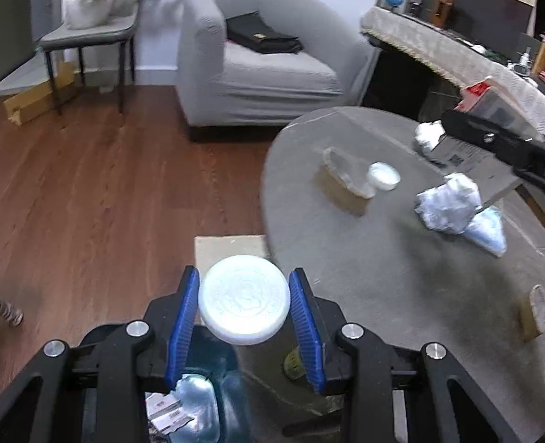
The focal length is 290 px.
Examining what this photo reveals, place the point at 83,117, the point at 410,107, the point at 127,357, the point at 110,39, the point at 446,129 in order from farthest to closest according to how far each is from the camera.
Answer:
the point at 410,107, the point at 83,117, the point at 110,39, the point at 446,129, the point at 127,357

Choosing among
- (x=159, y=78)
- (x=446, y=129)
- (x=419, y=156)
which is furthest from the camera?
(x=159, y=78)

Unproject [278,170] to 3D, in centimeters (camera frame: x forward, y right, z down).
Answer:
(24.7, 0.6, -4.4)

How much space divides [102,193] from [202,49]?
0.57m

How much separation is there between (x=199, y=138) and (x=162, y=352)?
116.4 centimetres

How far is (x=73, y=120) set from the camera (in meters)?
1.05

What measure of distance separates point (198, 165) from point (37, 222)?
61.0 cm

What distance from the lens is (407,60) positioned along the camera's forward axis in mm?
1322

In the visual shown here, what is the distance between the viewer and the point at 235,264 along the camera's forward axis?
0.367ft

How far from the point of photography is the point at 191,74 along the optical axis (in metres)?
0.86

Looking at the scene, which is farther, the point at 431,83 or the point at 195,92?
the point at 431,83

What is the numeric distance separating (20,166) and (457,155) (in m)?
1.28

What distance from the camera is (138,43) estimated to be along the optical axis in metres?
1.21

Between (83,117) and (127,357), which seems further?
(83,117)

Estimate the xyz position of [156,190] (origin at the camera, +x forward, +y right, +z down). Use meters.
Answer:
(0.893, -0.379, -0.098)

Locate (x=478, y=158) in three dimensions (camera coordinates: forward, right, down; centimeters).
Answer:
(16.2, 14.6, -4.0)

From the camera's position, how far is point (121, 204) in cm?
81.9

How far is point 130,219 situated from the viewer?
0.79 metres

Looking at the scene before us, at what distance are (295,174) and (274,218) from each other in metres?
0.06

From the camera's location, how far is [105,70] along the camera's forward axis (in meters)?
1.25

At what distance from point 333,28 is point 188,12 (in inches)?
23.71

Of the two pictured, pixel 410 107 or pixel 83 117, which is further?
pixel 410 107

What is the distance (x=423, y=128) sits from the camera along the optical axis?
33.4cm
